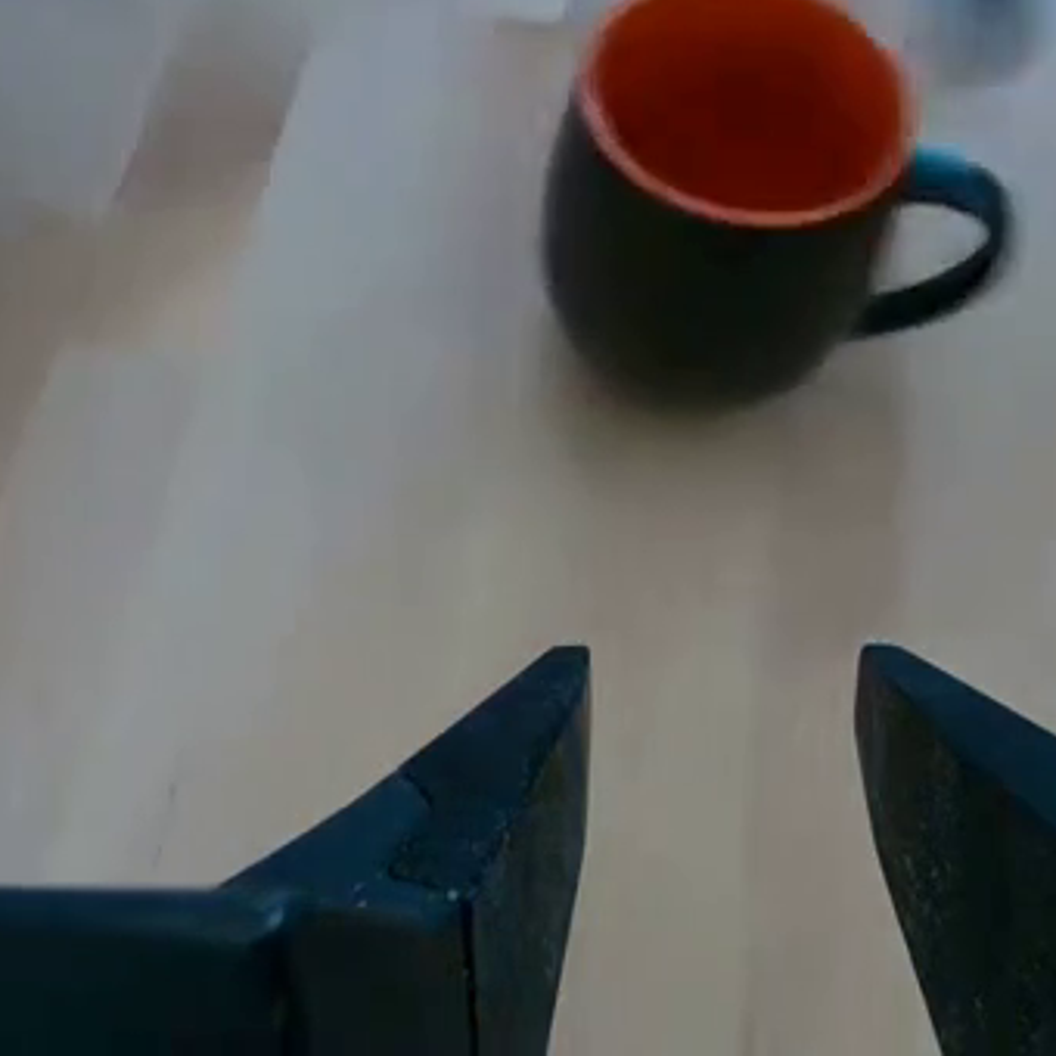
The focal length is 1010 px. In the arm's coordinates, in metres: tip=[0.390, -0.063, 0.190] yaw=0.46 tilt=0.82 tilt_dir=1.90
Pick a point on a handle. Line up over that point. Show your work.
Handle: pixel (951, 184)
Spot straight below the gripper: (575, 877)
Offset right in the picture ≈ 0.094 m
Offset up in the picture ≈ 0.174 m
Picture right, in the arm's axes = (cos(yaw), sin(yaw)) = (cos(0.46), sin(0.46)) = (0.896, 0.444)
Picture up, in the arm's axes = (-sin(yaw), cos(yaw)) = (-0.444, 0.896)
Move = offset right * picture right + offset up * picture up = 0.094 * (0.896, 0.444) + 0.174 * (-0.444, 0.896) = (0.007, 0.198) m
Target = tip + move = (0.390, -0.063) + (0.007, 0.198) = (0.397, 0.135) m
Distance to move = sqrt(0.007^2 + 0.198^2) = 0.198 m
Lined up already (within 0.02 m)? 0.198 >= 0.02, so no
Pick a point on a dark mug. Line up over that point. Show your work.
Dark mug: pixel (737, 169)
Spot straight below the gripper: (575, 877)
Offset right in the picture ≈ 0.040 m
Offset up in the picture ≈ 0.197 m
Picture right, in the arm's axes = (cos(yaw), sin(yaw)) = (cos(0.46), sin(0.46)) = (0.896, 0.444)
Picture up, in the arm's axes = (-sin(yaw), cos(yaw)) = (-0.444, 0.896)
Move = offset right * picture right + offset up * picture up = 0.040 * (0.896, 0.444) + 0.197 * (-0.444, 0.896) = (-0.052, 0.194) m
Target = tip + move = (0.390, -0.063) + (-0.052, 0.194) = (0.338, 0.131) m
Distance to move = sqrt((-0.052)^2 + 0.194^2) = 0.201 m
Lined up already (within 0.02 m)? 0.201 >= 0.02, so no
